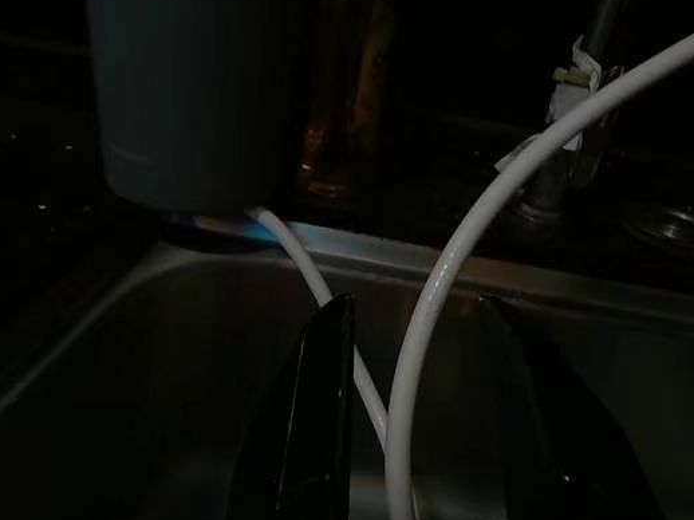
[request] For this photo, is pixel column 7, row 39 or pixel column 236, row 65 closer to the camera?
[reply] pixel column 236, row 65
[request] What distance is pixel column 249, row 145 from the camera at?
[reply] around 329 mm
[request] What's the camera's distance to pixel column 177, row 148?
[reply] around 315 mm
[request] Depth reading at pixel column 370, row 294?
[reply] around 373 mm
